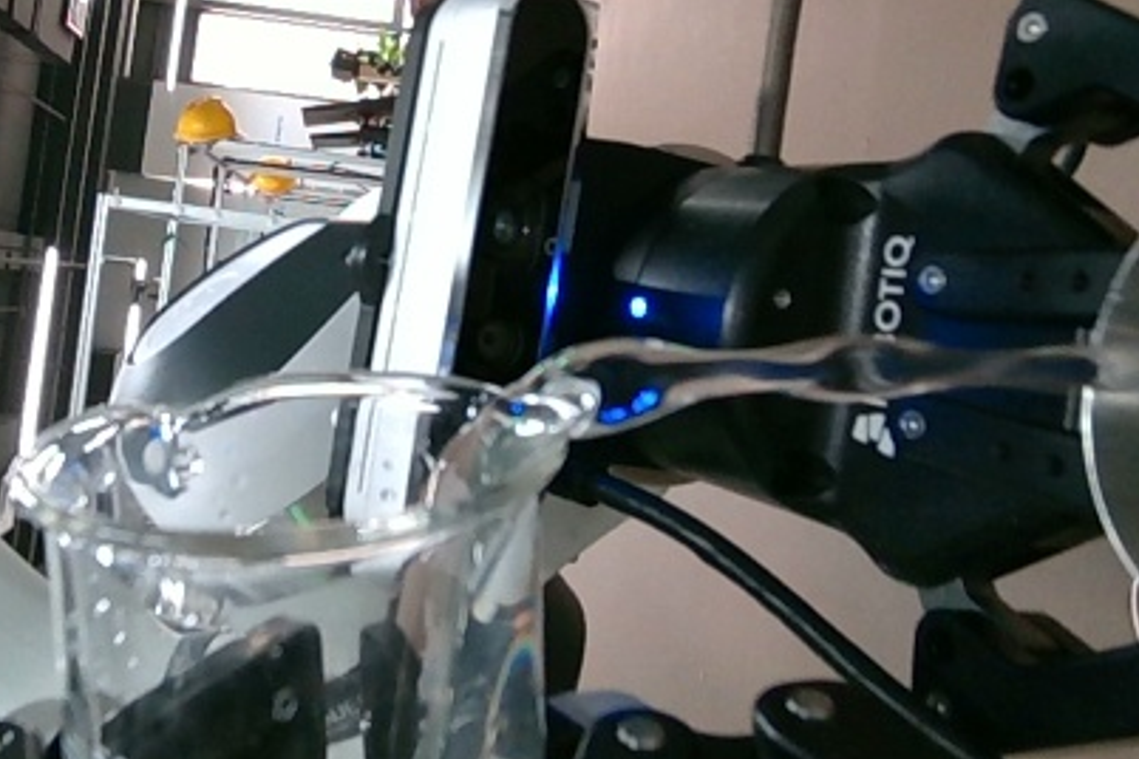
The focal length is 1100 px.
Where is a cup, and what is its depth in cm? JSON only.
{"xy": [307, 683], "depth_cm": 9.6}
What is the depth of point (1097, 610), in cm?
38.0
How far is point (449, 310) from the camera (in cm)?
22.2
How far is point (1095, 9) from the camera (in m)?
0.183
